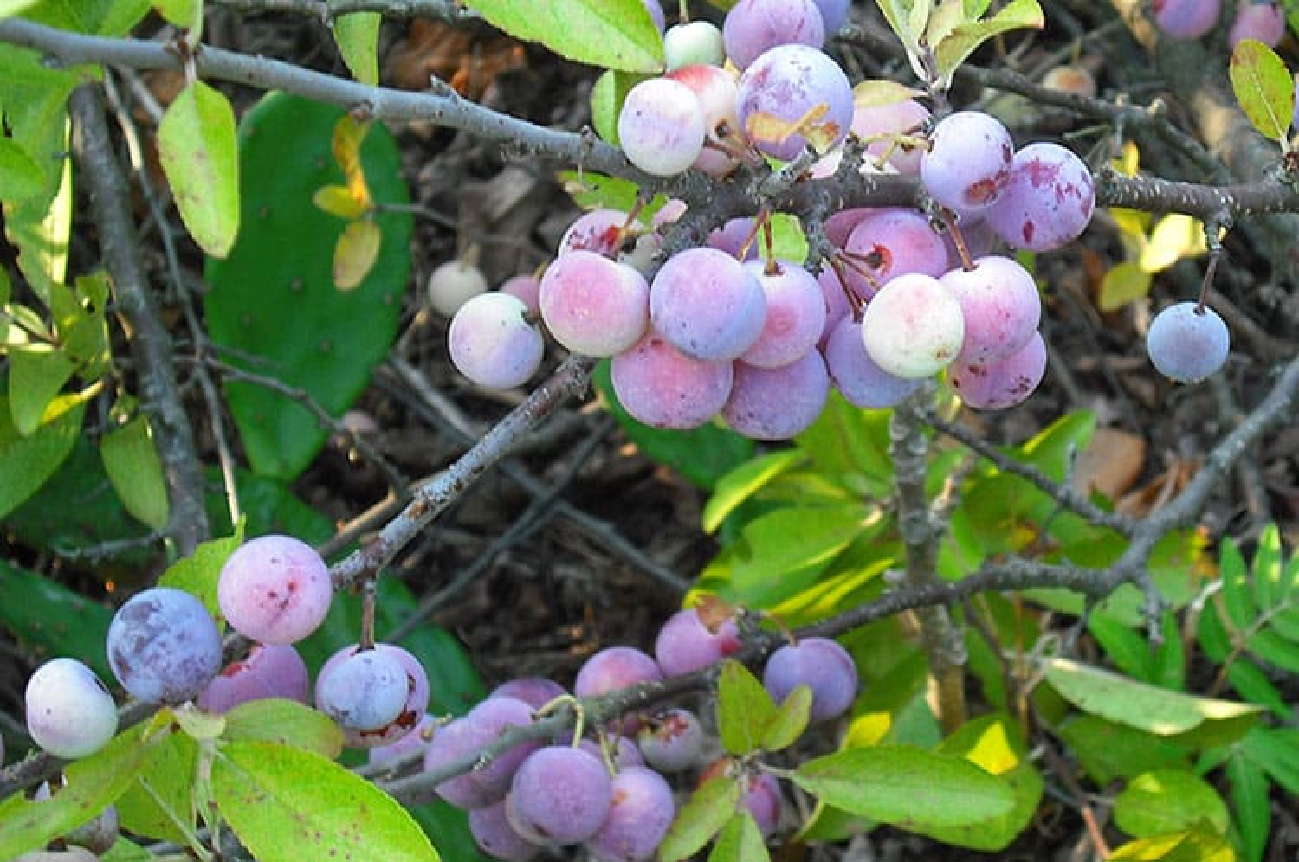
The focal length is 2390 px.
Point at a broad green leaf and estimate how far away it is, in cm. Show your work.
Position in the image: (906, 786)
Opposite edges: (794, 772), (1014, 800)
Span in pixels = sqrt((1014 - 794)^2 + (800 - 772)^2) = 222 px
Actual span ≈ 4.2 cm
Depth = focal length * actual span / span in pixels = 2390 * 4.2 / 222 = 45.2 cm
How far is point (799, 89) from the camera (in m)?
0.356
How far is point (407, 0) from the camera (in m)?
0.406
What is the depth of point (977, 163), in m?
0.355
